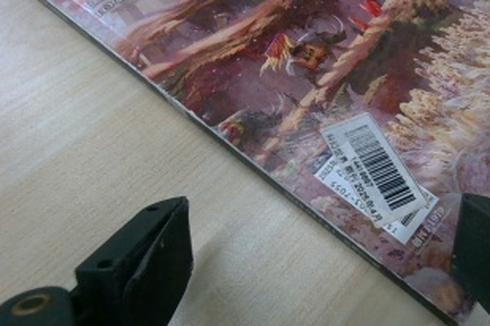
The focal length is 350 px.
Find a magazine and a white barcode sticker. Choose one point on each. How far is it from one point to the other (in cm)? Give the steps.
Magazine: pixel (394, 105), depth ≈ 12.6 cm
White barcode sticker: pixel (387, 190), depth ≈ 11.3 cm
Difference across the image ≈ 3.2 cm
Depth difference = 12.6 - 11.3 = 1.3 cm
Straight-line distance = √(difference across the image² + depth difference²) = √(3.2² + 1.3²) = 3.5 cm
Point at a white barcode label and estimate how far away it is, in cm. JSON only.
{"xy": [400, 228], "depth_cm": 10.8}
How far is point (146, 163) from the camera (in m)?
0.126
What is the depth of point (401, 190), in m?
0.112
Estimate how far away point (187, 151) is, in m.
0.128
